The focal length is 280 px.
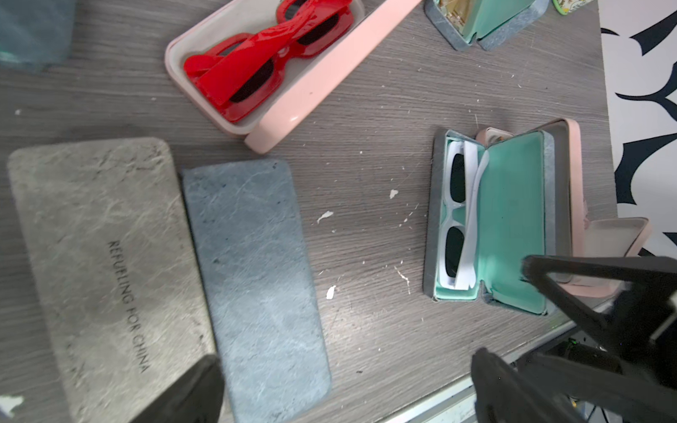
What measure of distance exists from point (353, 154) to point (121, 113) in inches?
6.59

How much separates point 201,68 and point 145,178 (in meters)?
0.082

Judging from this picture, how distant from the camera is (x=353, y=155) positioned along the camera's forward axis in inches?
9.98

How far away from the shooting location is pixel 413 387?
10.70 inches

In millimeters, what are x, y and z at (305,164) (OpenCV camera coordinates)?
(-27, -36, 231)

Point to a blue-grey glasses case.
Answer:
(255,291)

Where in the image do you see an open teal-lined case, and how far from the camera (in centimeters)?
(491,222), 29.6 centimeters

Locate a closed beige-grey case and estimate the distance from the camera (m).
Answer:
(108, 274), 0.140 m

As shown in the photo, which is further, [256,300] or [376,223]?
[376,223]

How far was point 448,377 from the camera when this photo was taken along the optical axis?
0.294m

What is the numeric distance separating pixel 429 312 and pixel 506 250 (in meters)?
0.098

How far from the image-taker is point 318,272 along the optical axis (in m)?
0.231

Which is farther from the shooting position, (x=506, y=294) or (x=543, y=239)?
(x=506, y=294)

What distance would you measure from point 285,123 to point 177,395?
0.114 meters

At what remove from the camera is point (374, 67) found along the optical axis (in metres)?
0.270

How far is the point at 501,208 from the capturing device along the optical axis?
0.951 ft

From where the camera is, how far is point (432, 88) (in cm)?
30.5

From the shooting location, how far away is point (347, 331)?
24.1 cm

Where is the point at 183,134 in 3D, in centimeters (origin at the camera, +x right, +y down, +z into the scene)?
(-10.5, -4.9, 19.1)

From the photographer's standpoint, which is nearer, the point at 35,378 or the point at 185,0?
the point at 35,378
